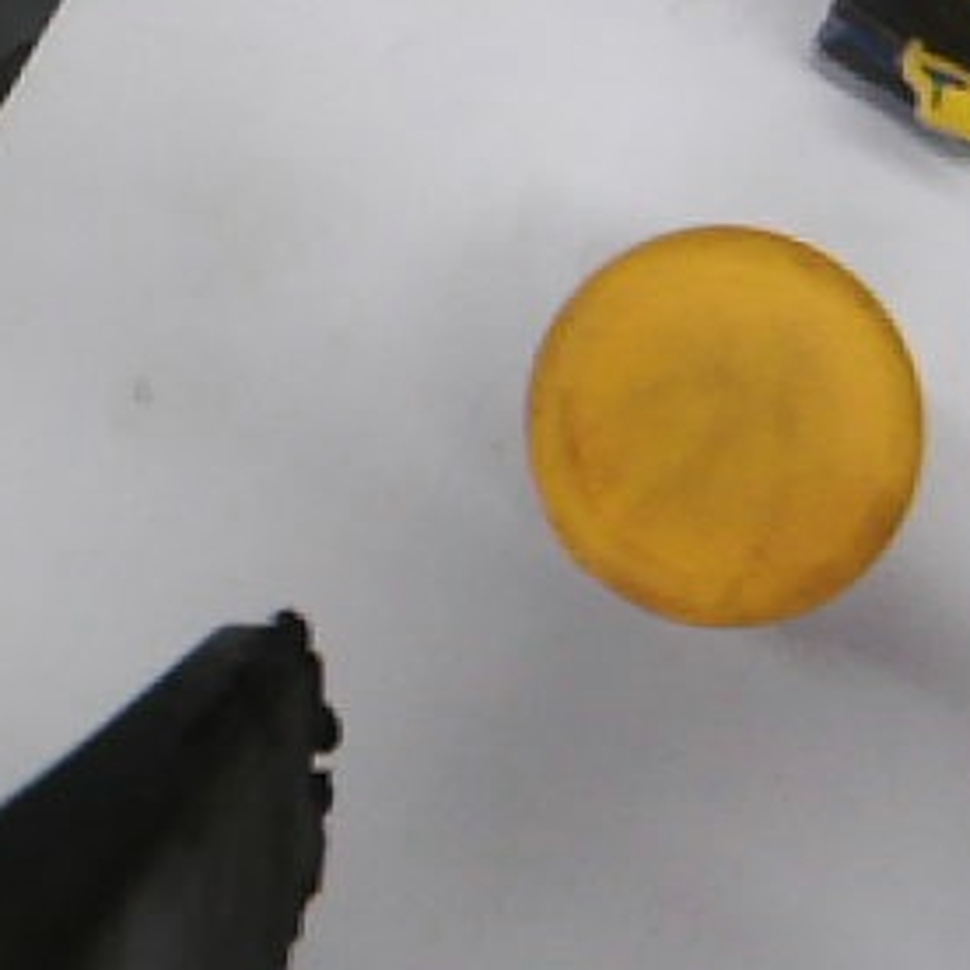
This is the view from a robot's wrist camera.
1. Which side, right or left, should the arm veer to deliberately nudge the yellow button seen at (723, 383)?
right
2. If this photo were flipped vertically, which side would the yellow button seen at (723, 383) be on, left or right?
right
